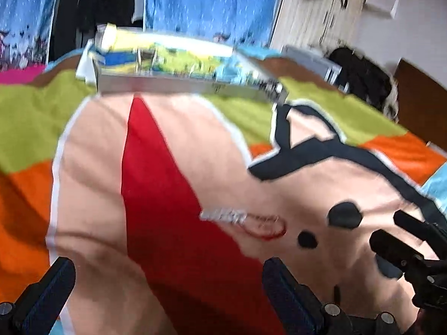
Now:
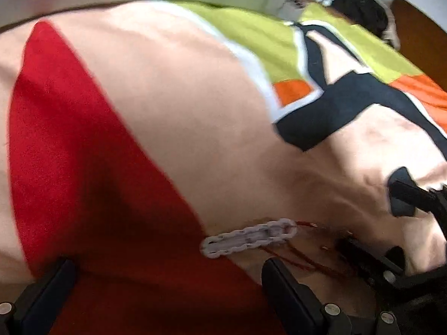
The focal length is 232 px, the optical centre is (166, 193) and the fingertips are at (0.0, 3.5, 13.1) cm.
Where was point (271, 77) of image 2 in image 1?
[247, 142]
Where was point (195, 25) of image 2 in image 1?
[212, 112]
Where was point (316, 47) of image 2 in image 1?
[286, 122]
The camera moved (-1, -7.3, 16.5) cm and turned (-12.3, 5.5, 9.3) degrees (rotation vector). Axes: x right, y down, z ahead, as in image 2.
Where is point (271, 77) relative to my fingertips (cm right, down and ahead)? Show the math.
In image 1: (247, 142)
Lens distortion: too large to triangulate
Depth ≈ 15.8 cm
Right of the camera ≈ 8.6 cm
Down from the camera ≈ -9.5 cm
From the fingertips = (right, down, depth) − fingertips = (8.6, -9.5, 15.8) − (0.0, 3.5, 13.1) = (8.6, -13.0, 2.7) cm
Would closing now pinch that exact spot? no
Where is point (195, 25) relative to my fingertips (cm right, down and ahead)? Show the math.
In image 1: (212, 112)
Lens distortion: too large to triangulate
Depth ≈ 14.7 cm
Right of the camera ≈ 2.3 cm
Down from the camera ≈ -13.4 cm
From the fingertips = (right, down, depth) − fingertips = (2.3, -13.4, 14.7) − (0.0, 3.5, 13.1) = (2.3, -16.9, 1.6) cm
Would closing now pinch that exact spot? no
